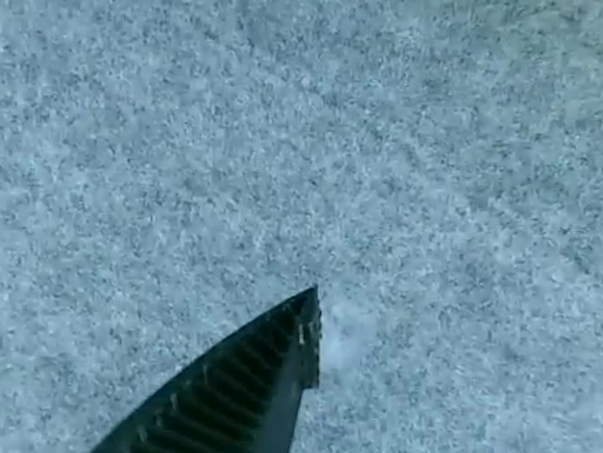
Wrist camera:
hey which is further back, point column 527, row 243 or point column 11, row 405 point column 11, row 405
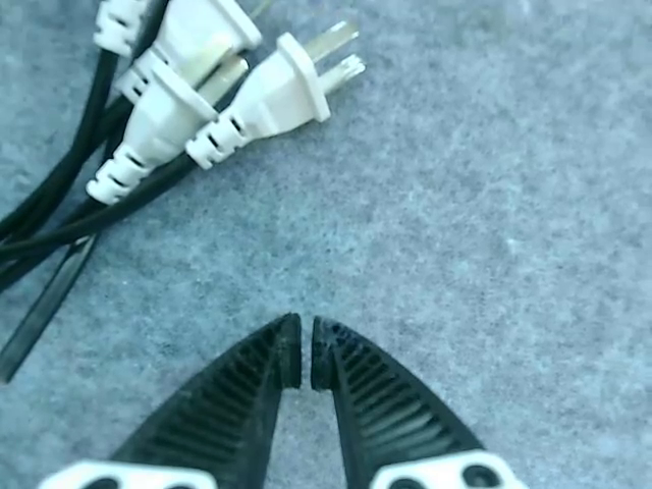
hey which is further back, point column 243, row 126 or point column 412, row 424 point column 243, row 126
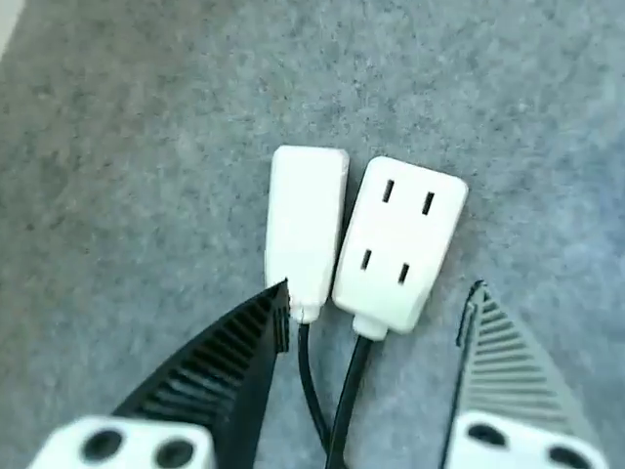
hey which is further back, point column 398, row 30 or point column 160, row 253 point column 160, row 253
